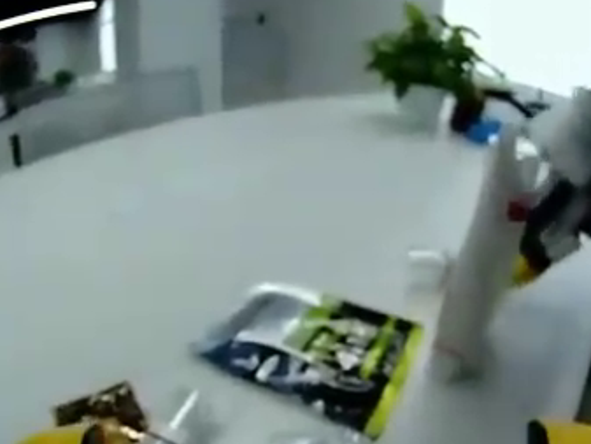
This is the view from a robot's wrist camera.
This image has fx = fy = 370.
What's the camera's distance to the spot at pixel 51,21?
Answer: 3.69 m
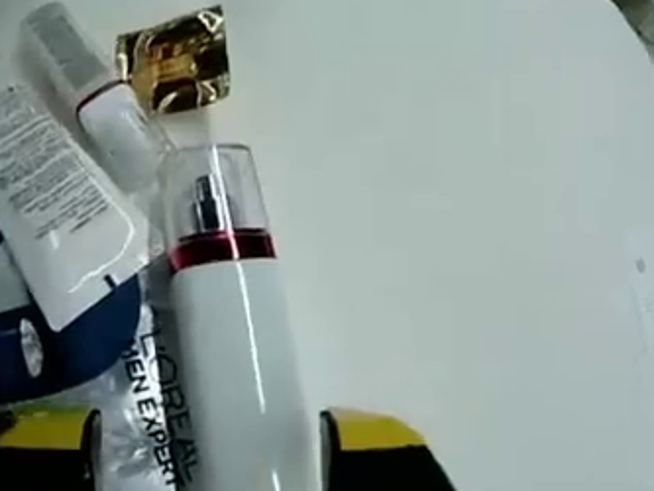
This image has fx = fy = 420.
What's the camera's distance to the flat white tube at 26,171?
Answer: 0.13 m
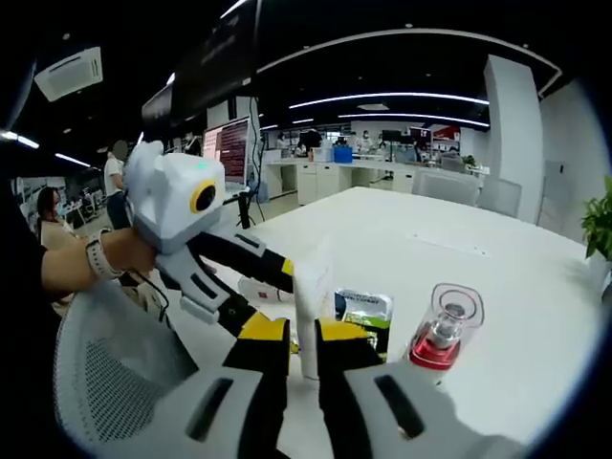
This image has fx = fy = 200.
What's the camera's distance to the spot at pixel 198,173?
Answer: 0.12 m
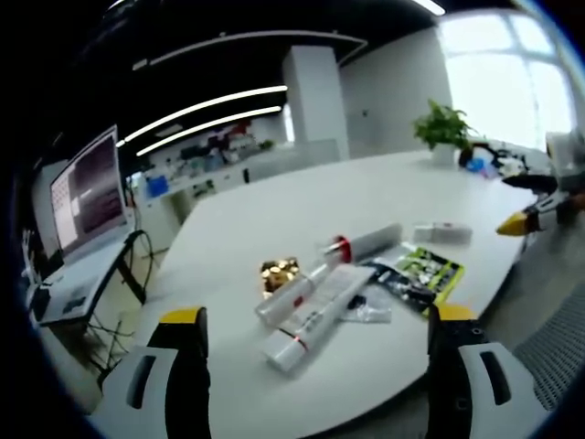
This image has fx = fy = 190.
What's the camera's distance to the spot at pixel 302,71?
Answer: 2.10 m
